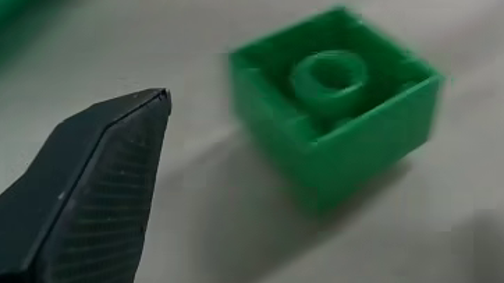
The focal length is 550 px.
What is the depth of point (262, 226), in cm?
11.1
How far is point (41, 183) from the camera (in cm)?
6.5
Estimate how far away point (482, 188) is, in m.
0.12
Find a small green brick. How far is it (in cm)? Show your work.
Pixel: (334, 120)
Endpoints: (290, 28), (390, 167)
Span in pixels = √((390 - 290)² + (167 - 28)²) = 171 px
True span ≈ 3.7 cm
Distance from the camera = focal length × true span / span in pixels = 550 × 3.7 / 171 = 11.9 cm
